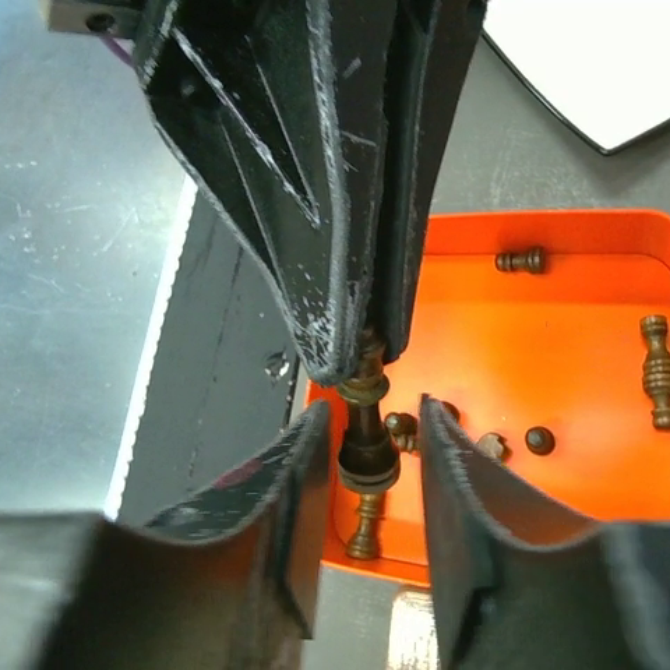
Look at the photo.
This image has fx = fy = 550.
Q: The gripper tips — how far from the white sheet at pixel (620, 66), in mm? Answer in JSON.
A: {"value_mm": 288}
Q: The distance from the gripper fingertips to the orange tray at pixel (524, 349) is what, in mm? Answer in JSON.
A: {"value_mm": 184}
